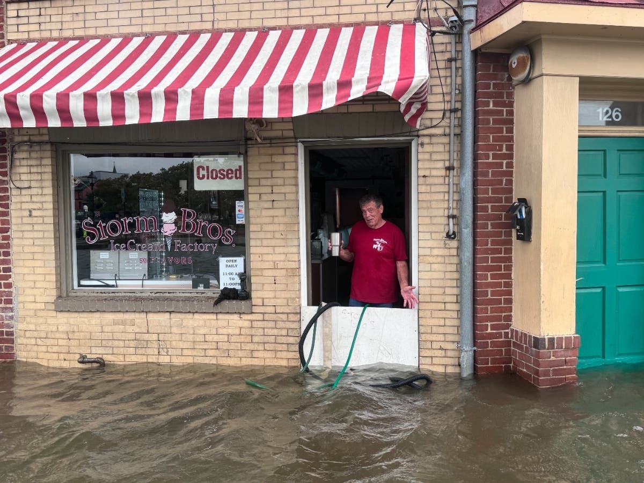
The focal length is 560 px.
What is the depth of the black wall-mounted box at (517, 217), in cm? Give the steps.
Edges: (519, 197), (519, 240)
Real size ~ 35.8 cm
Apparent size = 240 - 197 = 43 px
Depth = focal length * real size / apparent size = 560 * 35.8 / 43 = 466.2 cm
